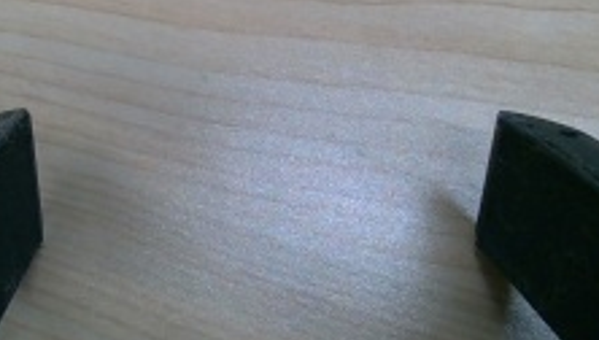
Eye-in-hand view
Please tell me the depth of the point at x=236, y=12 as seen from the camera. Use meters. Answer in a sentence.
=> The point at x=236, y=12 has a depth from the camera of 0.121 meters.
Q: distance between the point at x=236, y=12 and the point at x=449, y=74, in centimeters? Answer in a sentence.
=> A string stretched from the point at x=236, y=12 to the point at x=449, y=74 would measure 4.5 centimeters.
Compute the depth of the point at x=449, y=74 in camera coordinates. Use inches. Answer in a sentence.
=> In camera coordinates, the point at x=449, y=74 has a depth of 4.8 inches.
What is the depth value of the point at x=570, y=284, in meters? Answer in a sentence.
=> The camera is separated from the point at x=570, y=284 by 0.077 meters.
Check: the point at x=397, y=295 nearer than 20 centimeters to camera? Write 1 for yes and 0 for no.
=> 1
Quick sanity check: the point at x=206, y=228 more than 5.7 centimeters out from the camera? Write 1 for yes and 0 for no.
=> 1
